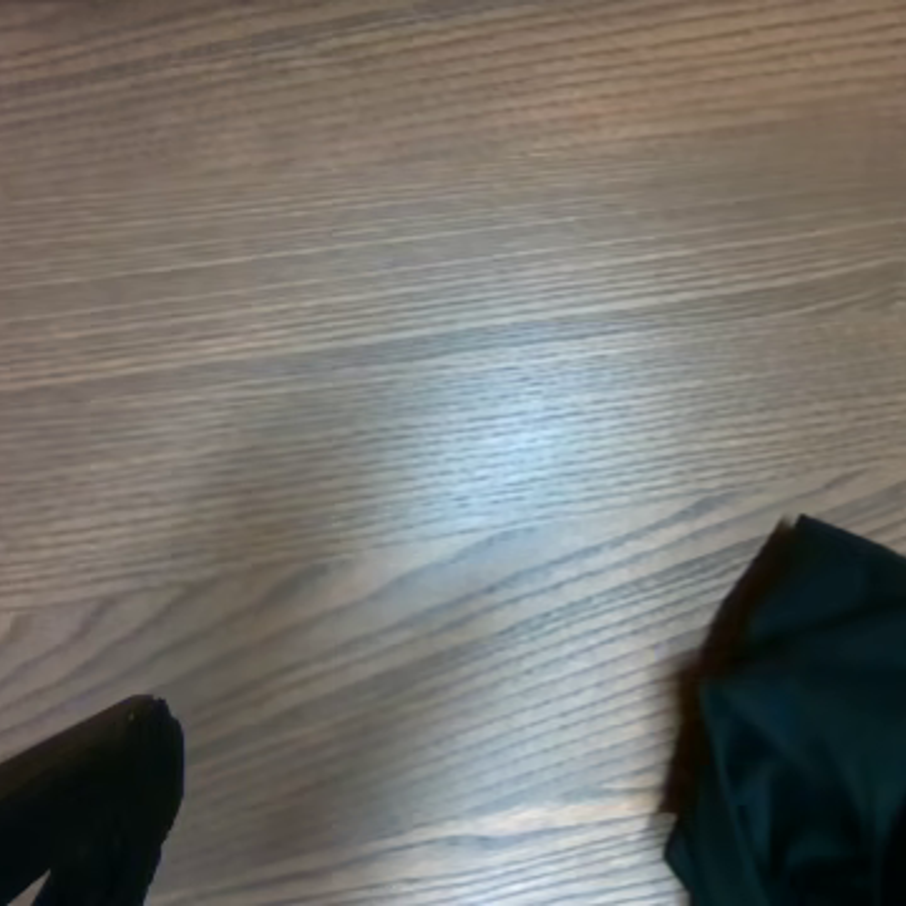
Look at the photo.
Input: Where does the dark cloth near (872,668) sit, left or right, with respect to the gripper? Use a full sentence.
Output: With respect to the fingers, the dark cloth near (872,668) is located on the right.
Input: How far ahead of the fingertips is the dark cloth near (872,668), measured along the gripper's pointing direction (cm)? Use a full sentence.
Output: Moving straight along its axis, the tool tip reaches the level of the dark cloth near (872,668) after 18.0 cm.
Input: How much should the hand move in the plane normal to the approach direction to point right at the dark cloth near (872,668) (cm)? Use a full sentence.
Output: The gripper should go 11.6 cm to the right and 14.4 cm down.
